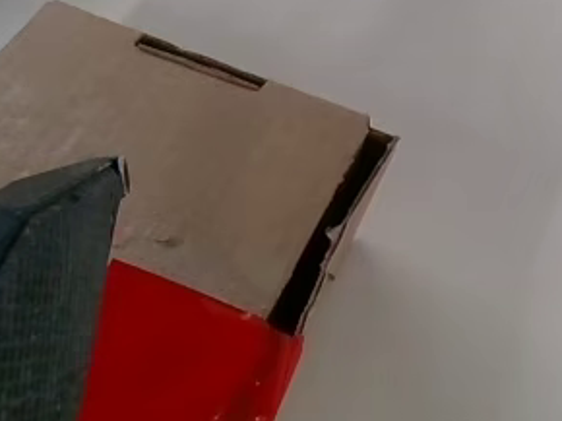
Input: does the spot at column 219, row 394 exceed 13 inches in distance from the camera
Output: no
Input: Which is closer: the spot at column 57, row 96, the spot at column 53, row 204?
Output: the spot at column 53, row 204
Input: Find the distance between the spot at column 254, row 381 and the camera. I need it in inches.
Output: 5.3 inches
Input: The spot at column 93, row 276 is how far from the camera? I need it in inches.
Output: 3.8 inches
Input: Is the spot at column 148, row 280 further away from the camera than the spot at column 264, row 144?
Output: no
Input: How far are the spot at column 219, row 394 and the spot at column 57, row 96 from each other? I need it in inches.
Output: 3.1 inches
